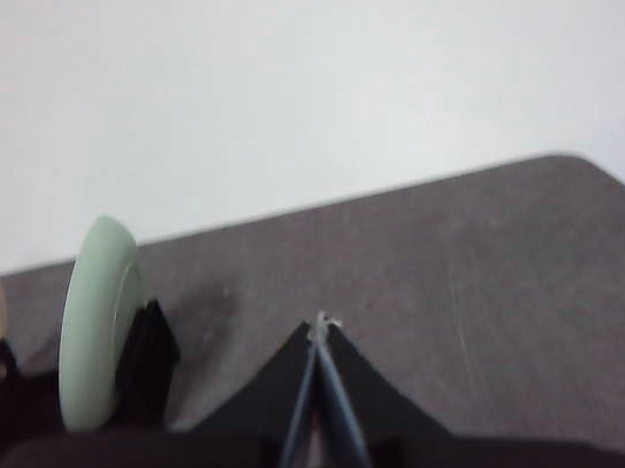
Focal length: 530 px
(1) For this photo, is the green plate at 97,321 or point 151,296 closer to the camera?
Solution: That would be the green plate at 97,321.
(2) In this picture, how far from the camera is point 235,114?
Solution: 74.9 cm.
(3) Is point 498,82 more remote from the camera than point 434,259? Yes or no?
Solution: Yes
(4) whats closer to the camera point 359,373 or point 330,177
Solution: Point 359,373 is nearer the lens.
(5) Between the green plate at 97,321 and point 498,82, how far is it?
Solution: They're about 61.8 cm apart.
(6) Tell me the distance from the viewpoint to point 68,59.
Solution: The camera is 69.8 cm from point 68,59.
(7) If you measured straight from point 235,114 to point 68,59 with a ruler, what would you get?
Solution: approx 22.4 cm
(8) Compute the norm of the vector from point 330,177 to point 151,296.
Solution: roughly 31.3 cm
